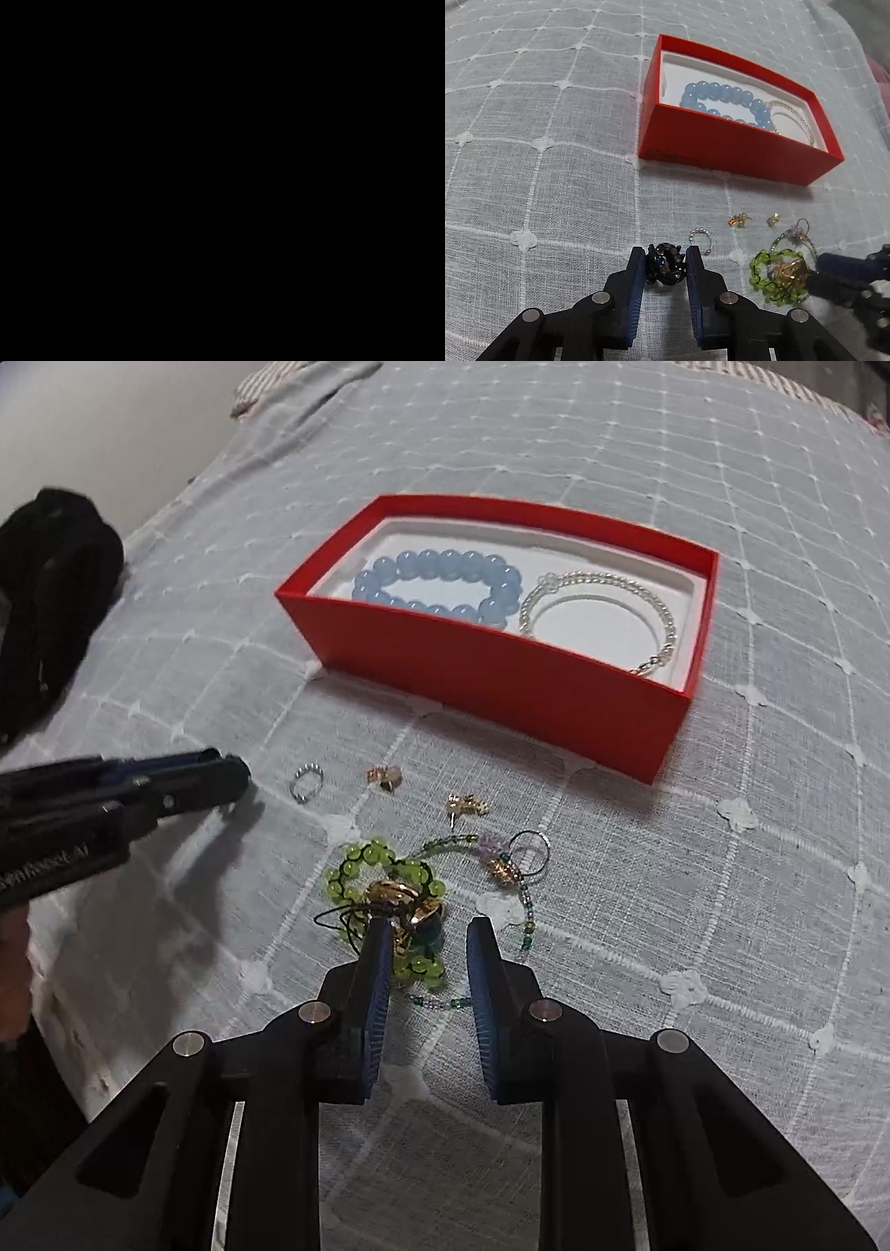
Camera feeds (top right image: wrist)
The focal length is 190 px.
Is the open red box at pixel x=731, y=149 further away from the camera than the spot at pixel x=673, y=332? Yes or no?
Yes
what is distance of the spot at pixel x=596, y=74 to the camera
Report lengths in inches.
8.0 in
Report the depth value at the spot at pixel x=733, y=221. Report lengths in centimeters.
16.6 cm
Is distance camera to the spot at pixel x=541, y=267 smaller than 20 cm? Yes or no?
Yes
